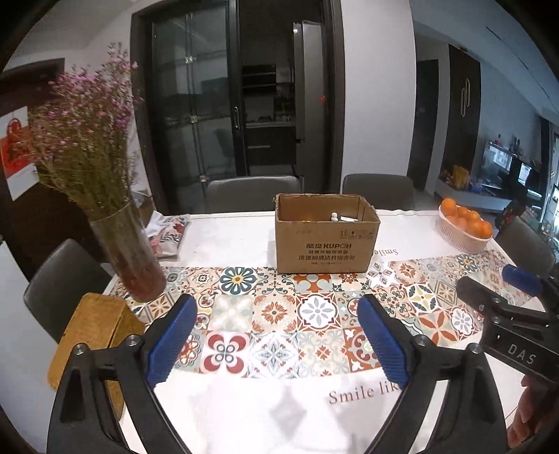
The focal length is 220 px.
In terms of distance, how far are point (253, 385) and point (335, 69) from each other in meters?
1.64

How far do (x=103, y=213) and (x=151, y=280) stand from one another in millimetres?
209

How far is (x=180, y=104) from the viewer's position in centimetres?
130.2

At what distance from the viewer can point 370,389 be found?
0.927 ft

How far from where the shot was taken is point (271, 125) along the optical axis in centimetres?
303.9

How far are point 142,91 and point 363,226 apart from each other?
1.80m

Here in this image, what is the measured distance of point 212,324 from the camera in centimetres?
41.6

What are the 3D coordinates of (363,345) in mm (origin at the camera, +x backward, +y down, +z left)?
(-361, 212, -170)

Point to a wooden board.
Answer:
(91, 335)

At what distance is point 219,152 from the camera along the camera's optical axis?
156.6 centimetres

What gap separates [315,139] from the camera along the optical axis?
1.61 metres

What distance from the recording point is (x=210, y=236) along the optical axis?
0.68 metres

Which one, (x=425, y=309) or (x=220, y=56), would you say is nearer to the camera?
(x=425, y=309)

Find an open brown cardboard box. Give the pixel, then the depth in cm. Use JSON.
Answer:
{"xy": [327, 241], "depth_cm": 46.5}

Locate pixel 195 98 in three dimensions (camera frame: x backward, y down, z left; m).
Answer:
(-1.287, -1.044, 0.613)

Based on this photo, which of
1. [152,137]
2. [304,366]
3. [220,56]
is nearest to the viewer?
[304,366]

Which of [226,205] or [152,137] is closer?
[226,205]

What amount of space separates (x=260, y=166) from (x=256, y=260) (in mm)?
3119

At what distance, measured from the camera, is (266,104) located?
124.36 inches
